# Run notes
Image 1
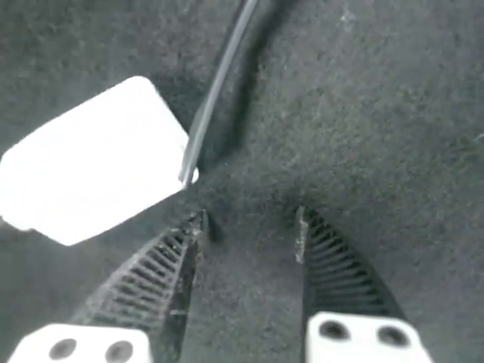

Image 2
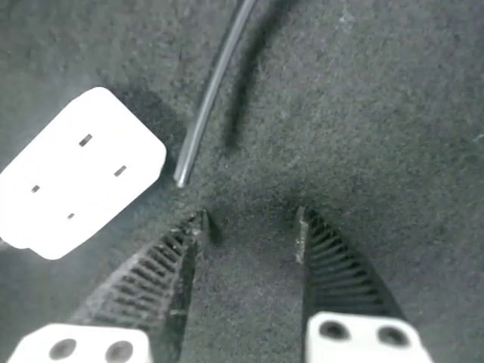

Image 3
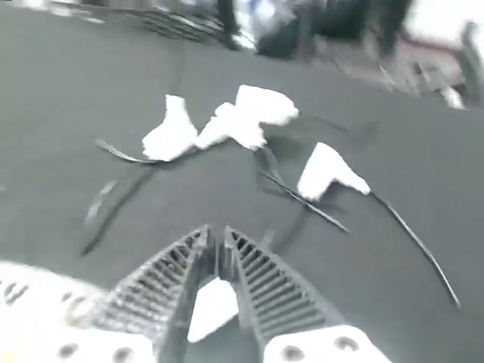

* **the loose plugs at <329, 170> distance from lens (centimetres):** 35
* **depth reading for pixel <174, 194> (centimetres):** 34
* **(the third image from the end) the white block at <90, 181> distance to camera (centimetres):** 12
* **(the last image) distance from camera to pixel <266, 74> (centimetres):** 43
